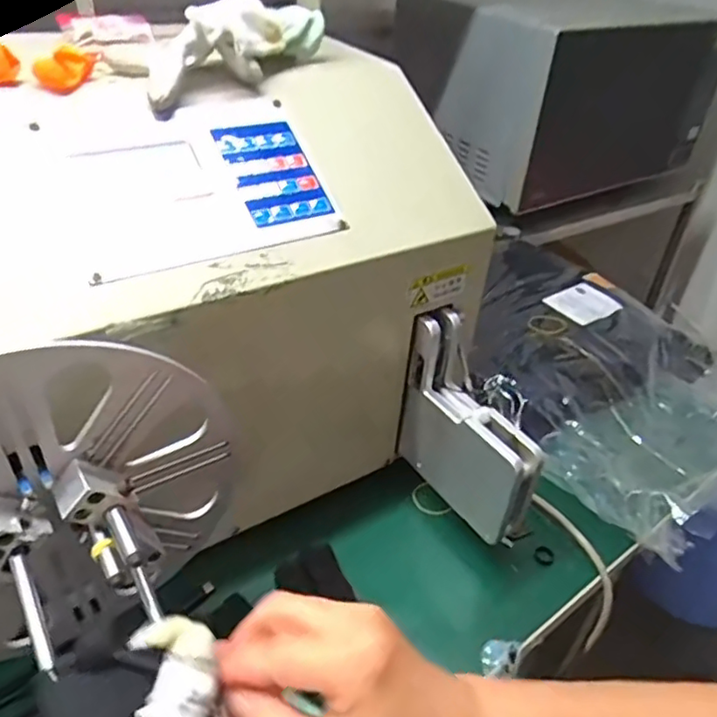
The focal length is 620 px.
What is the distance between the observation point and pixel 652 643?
133.7 cm

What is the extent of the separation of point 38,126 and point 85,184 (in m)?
0.042

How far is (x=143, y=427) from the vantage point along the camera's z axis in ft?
1.114

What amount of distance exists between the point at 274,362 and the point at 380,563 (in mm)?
219

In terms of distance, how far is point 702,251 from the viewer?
1202 millimetres

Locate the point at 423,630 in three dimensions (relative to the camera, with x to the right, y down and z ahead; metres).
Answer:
(0.057, 0.239, 0.540)

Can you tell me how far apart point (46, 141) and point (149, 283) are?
0.106 m

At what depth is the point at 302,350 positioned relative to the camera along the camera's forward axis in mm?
609

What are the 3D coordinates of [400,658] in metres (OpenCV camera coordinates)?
(0.018, 0.127, 0.261)

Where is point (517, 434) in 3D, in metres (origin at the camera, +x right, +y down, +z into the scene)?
(0.116, 0.055, 0.449)

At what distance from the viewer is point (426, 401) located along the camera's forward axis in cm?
49.7

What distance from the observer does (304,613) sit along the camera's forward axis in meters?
0.279

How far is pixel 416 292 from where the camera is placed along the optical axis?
45.9 cm

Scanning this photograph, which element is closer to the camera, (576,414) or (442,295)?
(442,295)

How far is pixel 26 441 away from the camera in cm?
30.4

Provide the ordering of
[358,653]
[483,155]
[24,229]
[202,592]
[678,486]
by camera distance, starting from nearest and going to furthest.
1. [358,653]
2. [24,229]
3. [202,592]
4. [678,486]
5. [483,155]

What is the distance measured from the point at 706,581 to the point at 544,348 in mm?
986

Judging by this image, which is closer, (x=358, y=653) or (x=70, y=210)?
(x=358, y=653)

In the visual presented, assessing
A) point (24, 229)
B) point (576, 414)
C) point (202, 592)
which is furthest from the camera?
point (576, 414)

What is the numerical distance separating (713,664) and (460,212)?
1.344 m

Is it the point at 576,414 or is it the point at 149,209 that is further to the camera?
the point at 576,414

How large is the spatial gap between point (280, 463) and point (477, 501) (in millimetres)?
234

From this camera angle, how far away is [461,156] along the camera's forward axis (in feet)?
3.111
